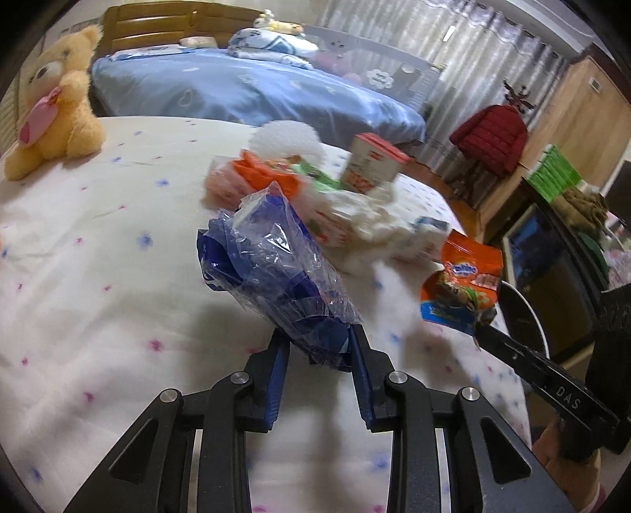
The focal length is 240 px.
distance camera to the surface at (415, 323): 18.9 cm
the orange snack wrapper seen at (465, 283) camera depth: 15.5 cm
